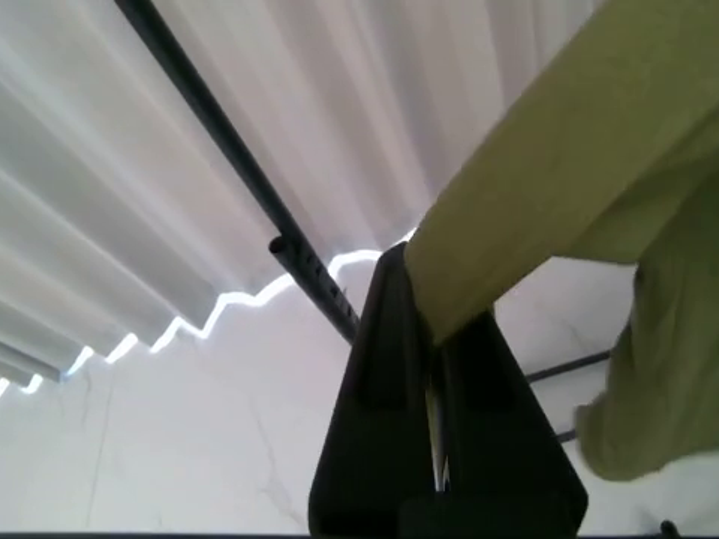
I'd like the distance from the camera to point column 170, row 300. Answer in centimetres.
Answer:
~138.1 cm.
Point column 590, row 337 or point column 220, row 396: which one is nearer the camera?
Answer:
Point column 590, row 337.
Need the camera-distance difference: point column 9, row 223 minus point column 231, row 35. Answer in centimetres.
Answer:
~18.4 cm.
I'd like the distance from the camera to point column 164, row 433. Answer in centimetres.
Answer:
~132.8 cm.
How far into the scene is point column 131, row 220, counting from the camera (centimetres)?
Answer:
~119.1 cm.
